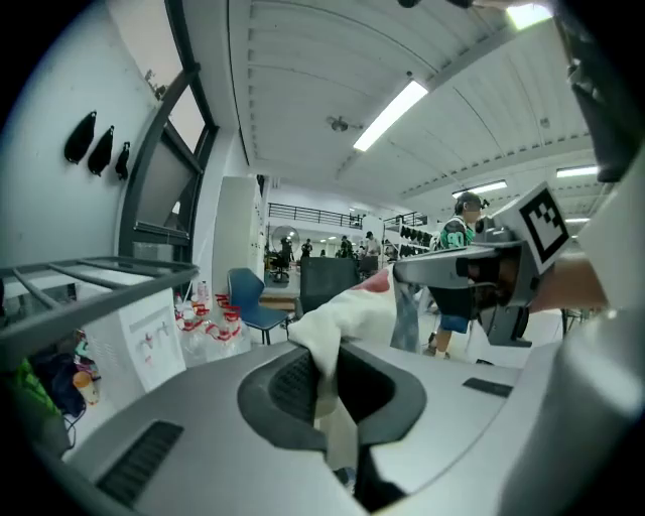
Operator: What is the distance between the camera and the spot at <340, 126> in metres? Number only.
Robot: 1.42
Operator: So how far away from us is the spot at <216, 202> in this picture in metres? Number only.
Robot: 1.46
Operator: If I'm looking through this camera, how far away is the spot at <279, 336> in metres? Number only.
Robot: 1.66
